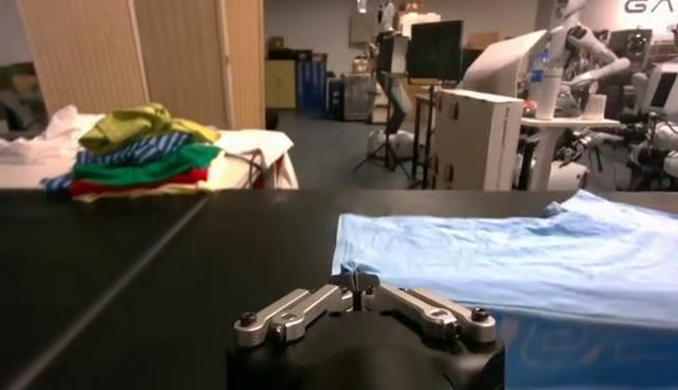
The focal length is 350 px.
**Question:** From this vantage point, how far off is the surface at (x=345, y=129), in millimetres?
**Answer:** Depth: 5544mm.

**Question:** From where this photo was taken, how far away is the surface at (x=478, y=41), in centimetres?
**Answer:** About 579cm.

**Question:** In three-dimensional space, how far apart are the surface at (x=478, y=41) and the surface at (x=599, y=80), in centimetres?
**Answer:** About 382cm.

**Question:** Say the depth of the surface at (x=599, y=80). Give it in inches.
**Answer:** 96in from the camera.

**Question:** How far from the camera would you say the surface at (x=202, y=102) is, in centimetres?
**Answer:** 204cm from the camera.

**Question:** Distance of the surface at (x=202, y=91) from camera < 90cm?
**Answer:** No

